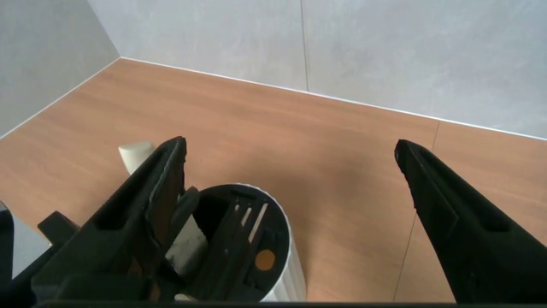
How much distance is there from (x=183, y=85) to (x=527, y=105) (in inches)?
33.17

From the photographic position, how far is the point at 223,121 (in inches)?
29.55

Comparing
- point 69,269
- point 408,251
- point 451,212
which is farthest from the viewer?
point 408,251

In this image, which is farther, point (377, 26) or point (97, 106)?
point (97, 106)

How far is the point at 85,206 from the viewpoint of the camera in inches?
25.33

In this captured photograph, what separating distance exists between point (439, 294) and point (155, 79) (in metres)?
0.95

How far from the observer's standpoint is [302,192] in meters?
0.55

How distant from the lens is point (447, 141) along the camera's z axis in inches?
21.98

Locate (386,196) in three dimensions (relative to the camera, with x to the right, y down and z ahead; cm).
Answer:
(21.3, 7.8, 51.4)

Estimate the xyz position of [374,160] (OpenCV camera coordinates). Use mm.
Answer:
(211, 12, 571)

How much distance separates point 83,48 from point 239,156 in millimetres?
718

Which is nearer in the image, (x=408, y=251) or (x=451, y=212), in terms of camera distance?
(x=451, y=212)

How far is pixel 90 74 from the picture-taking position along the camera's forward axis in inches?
38.27

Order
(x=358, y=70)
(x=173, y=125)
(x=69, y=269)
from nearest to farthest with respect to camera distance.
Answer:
(x=69, y=269), (x=358, y=70), (x=173, y=125)

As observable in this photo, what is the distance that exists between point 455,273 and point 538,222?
0.51 m

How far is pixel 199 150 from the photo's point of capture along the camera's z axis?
69.5 cm

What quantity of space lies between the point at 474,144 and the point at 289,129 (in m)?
0.38

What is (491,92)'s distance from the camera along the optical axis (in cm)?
48.4

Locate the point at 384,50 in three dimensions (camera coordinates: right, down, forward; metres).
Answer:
(0.214, -0.200, 0.528)

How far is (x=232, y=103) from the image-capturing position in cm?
78.7

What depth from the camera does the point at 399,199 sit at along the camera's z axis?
504 mm

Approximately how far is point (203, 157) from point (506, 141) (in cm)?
63.3
